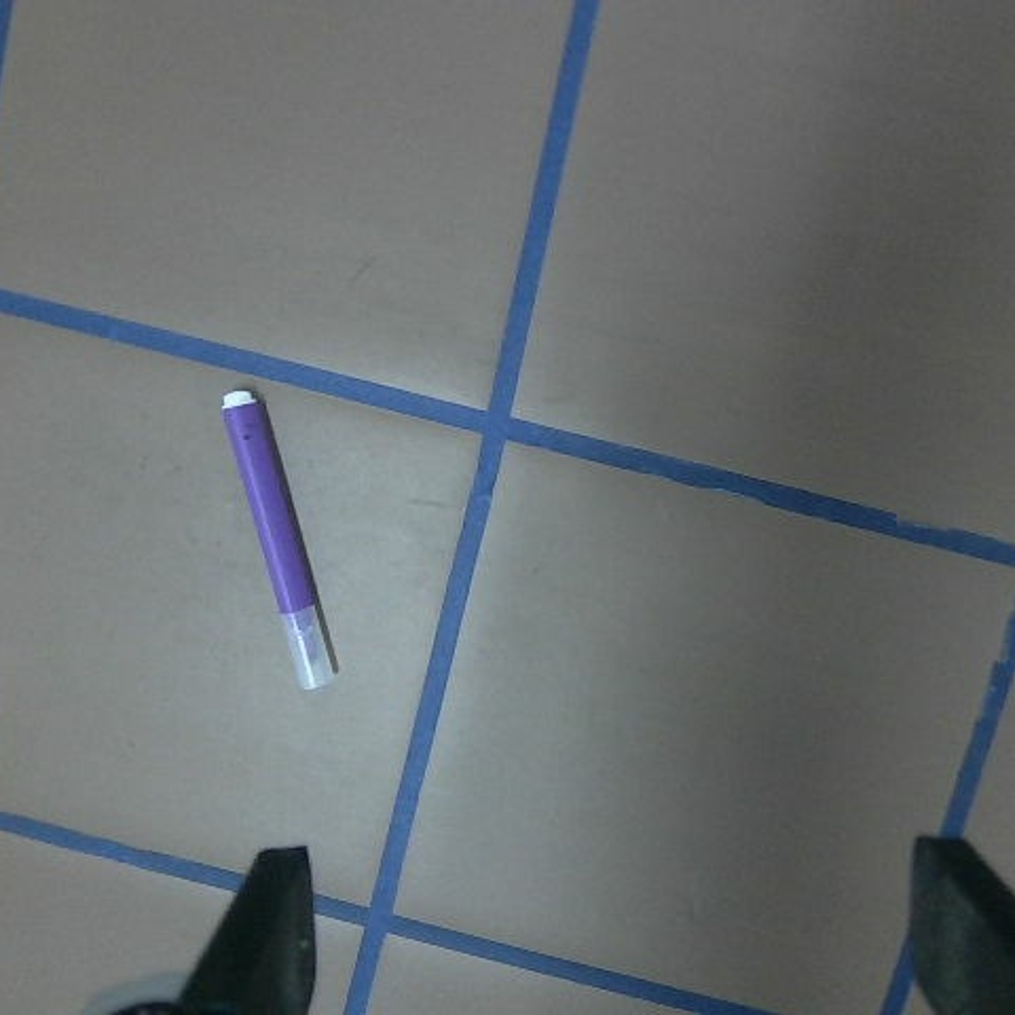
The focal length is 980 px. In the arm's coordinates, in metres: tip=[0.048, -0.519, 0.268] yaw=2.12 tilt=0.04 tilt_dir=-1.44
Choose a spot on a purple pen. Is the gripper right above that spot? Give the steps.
Purple pen: pixel (244, 413)
Going straight down, the gripper lands at: (583, 579)
Offset right in the image ≈ -0.145 m
Offset up in the image ≈ 0.076 m
Image right, in the arm's axes = (cos(yaw), sin(yaw)) = (cos(2.12), sin(2.12)) = (-0.522, 0.853)
Image up, in the arm's axes = (-sin(yaw), cos(yaw)) = (-0.853, -0.522)
Move = offset right × image right + offset up × image up = -0.145 × (-0.522, 0.853) + 0.076 × (-0.853, -0.522) = (0.011, -0.163) m
Goal = tip + move = (0.048, -0.519) + (0.011, -0.163) = (0.059, -0.682) m
Distance to move = √(0.011² + (-0.163)²) = 0.163 m
Lined up (within 0.02 m)? 0.163 ≥ 0.02, so no
